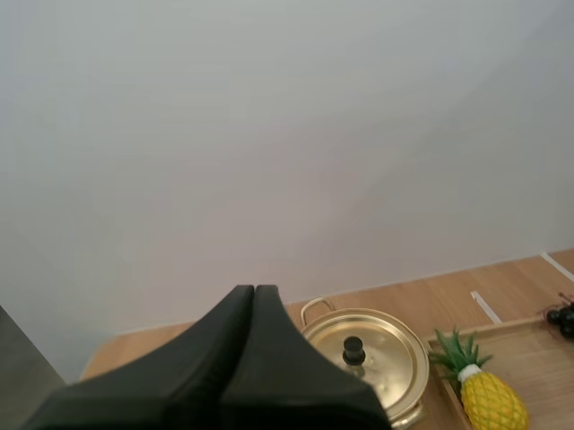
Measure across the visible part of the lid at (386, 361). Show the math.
True size: about 15.8 cm
Endpoints: (333, 311), (421, 394)
Apparent size = sqrt((421 - 333)^2 + (394 - 311)^2) = 121 px
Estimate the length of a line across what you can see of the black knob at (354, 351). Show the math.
True size: about 3.3 cm
Endpoints: (354, 336), (354, 365)
Apparent size = 365 - 336 = 29 px
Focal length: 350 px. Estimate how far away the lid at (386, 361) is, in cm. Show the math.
Distance from the camera = focal length * true size / apparent size = 350 * 15.8 / 121 = 45.7 cm
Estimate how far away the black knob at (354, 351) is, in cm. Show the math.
Distance from the camera = focal length * true size / apparent size = 350 * 3.3 / 29 = 39.8 cm
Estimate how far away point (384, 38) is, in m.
0.441
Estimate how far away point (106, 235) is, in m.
0.540
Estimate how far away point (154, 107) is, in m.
0.456
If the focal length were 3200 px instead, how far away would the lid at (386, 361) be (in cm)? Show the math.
Distance from the camera = focal length * true size / apparent size = 3200 * 15.8 / 121 = 417.9 cm
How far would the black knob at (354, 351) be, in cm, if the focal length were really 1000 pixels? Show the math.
Distance from the camera = focal length * true size / apparent size = 1000 * 3.3 / 29 = 113.8 cm
